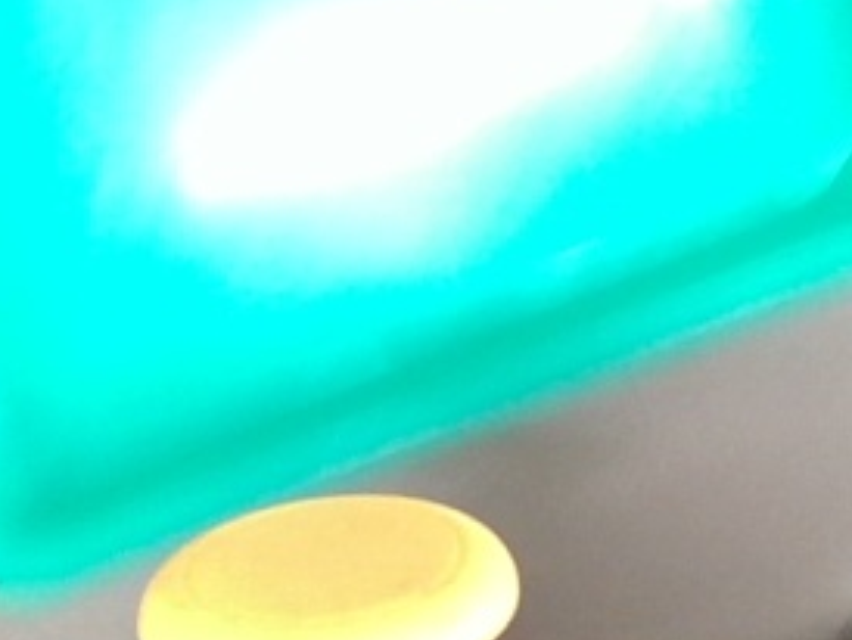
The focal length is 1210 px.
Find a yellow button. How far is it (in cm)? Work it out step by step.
Location: (321, 607)
Opposite edges: (142, 627), (516, 585)
Apparent size = √((516 - 142)² + (627 - 585)²) = 376 px
Physical size ≈ 3.9 cm
Distance = focal length × physical size / apparent size = 1210 × 3.9 / 376 = 12.6 cm
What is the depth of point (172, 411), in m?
0.28
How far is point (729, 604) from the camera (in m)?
0.28
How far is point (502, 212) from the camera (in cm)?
26.8
